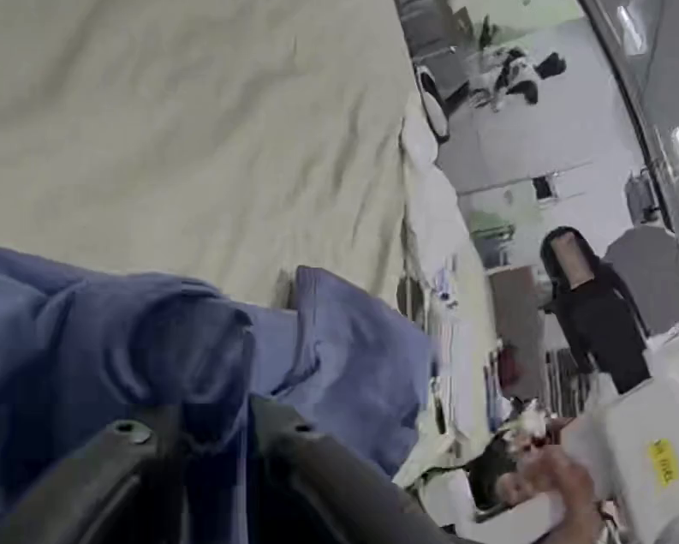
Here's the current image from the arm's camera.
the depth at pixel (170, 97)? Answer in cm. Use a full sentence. Measured from the camera, pixel (170, 97) is 24.1 centimeters away.
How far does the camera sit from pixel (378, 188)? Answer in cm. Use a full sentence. In camera coordinates, pixel (378, 188) has a depth of 57.7 centimeters.
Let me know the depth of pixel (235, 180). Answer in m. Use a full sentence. Measured from the camera, pixel (235, 180) is 0.294 meters away.
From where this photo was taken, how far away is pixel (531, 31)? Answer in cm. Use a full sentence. In this image, the depth of pixel (531, 31) is roughly 455.3 centimeters.
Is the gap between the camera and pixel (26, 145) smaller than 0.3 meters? Yes
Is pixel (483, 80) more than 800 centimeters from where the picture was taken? No
